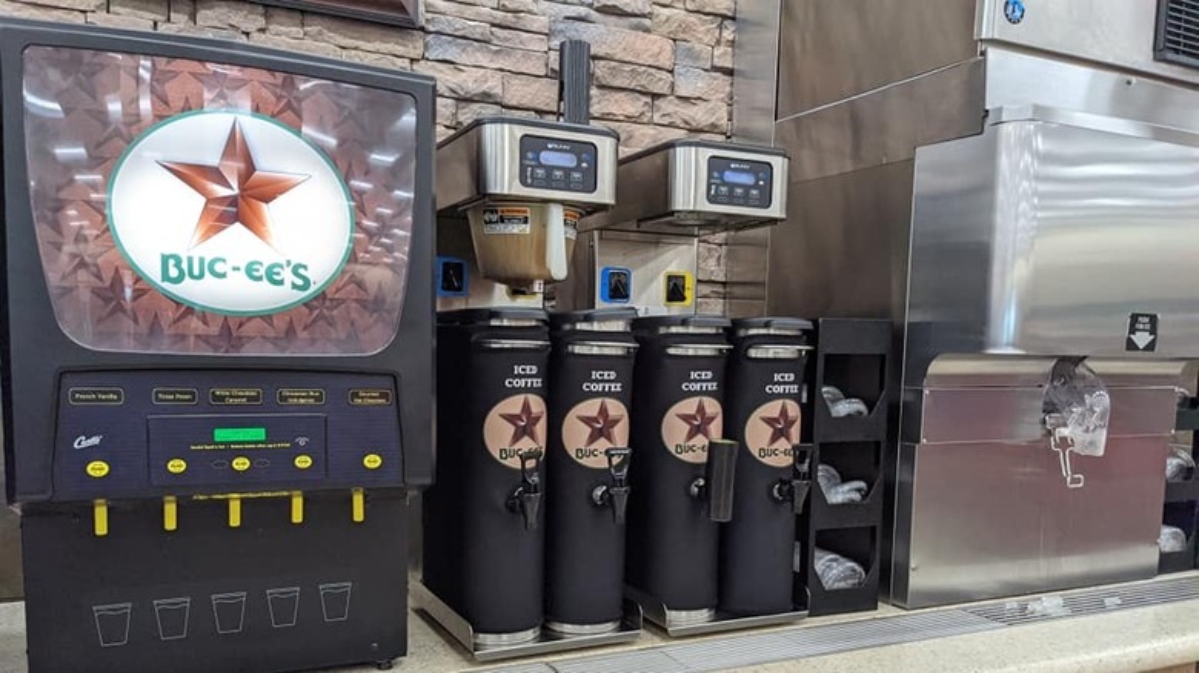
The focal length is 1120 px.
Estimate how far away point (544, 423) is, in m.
1.735
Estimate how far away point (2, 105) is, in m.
1.423
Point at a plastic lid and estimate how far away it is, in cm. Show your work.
Location: (491, 315)
Edge pixels: (437, 317), (548, 314)
Size in pixels = √((548 − 437)² + (317 − 314)²) = 111 px
True size ≈ 17.0 cm
Distance = focal length × true size / size in pixels = 1120 × 17.0 / 111 = 171.5 cm
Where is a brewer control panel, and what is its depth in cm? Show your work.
Location: (223, 432)
Edge pixels: (57, 435), (398, 429)
Size in pixels = √((398 − 57)² + (435 − 429)²) = 341 px
True size ≈ 46.1 cm
Distance = focal length × true size / size in pixels = 1120 × 46.1 / 341 = 151.4 cm
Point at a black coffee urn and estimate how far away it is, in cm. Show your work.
Location: (491, 472)
Edge pixels: (488, 644), (491, 309)
Size in pixels = √((491 − 488)² + (644 − 309)²) = 335 px
True size ≈ 51.5 cm
Distance = focal length × true size / size in pixels = 1120 × 51.5 / 335 = 172.2 cm
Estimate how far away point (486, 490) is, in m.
1.713
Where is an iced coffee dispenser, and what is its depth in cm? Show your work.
Location: (506, 380)
Edge pixels: (492, 656), (520, 122)
Size in pixels = √((520 − 492)² + (656 − 122)²) = 535 px
True size ≈ 85.1 cm
Distance = focal length × true size / size in pixels = 1120 × 85.1 / 535 = 178.2 cm
